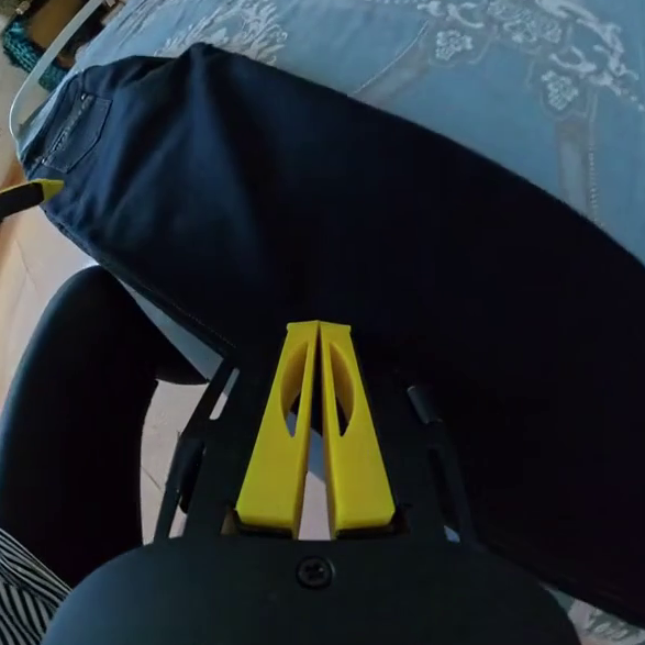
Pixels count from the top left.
(1) Is the point at 392,255 or the point at 211,230 the nearer one?
Solution: the point at 392,255
(2) What's the range from the camera to the point at 124,145?
Solution: 53.5cm
(3) Tell me if the point at 532,173 is farther away than the point at 84,135. Write 1 for yes and 0 for no.
Solution: 0
